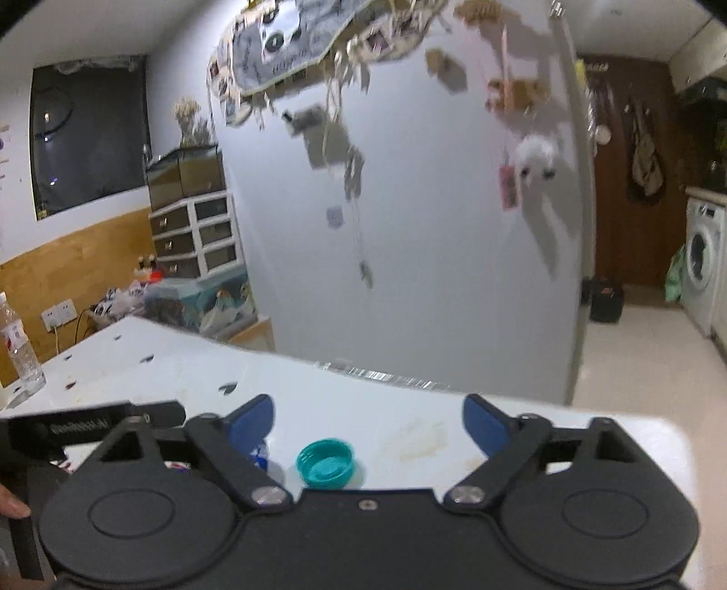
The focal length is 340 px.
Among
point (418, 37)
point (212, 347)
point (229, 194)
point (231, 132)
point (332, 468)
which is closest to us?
point (332, 468)

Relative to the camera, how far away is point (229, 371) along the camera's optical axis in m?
0.45

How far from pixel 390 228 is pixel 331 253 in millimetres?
222

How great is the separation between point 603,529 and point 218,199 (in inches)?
50.84

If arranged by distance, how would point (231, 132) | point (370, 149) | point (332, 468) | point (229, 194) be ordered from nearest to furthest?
point (332, 468) → point (370, 149) → point (231, 132) → point (229, 194)

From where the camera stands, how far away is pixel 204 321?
110.3 cm

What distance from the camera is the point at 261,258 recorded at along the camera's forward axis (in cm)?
117.1

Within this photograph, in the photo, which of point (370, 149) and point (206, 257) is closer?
point (370, 149)

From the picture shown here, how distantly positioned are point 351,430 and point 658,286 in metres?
2.95

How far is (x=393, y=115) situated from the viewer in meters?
0.73

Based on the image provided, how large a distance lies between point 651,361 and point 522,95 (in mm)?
1602

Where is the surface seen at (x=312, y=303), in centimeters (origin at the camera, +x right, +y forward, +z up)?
(-20.1, 112.5, 3.9)

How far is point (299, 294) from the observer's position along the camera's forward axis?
1143 mm

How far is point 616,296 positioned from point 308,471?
219.1 cm

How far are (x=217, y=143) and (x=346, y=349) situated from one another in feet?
3.01

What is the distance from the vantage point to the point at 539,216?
0.67m

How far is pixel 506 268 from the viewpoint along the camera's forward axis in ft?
2.47

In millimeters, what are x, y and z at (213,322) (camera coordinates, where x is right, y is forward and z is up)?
(-578, 1136, -26)

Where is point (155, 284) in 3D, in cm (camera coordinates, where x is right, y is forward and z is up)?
(-87.3, 115.5, 12.3)

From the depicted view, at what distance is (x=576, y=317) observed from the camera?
71.2cm

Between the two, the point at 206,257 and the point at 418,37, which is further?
the point at 206,257

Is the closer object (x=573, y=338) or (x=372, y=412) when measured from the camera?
(x=372, y=412)

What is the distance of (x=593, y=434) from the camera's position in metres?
0.07
